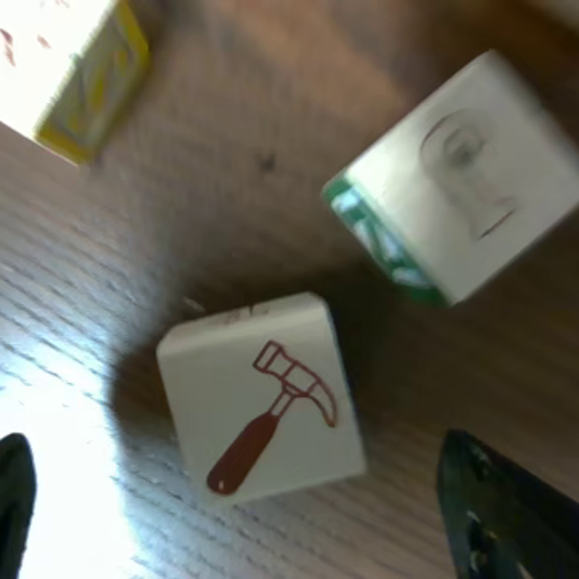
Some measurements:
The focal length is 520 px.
How much should the hand move in the plane normal to the approach direction to point right at the white block located at 251,364?
a: right 0.004 m, then down 0.022 m b: right 0.004 m, then up 0.022 m
b

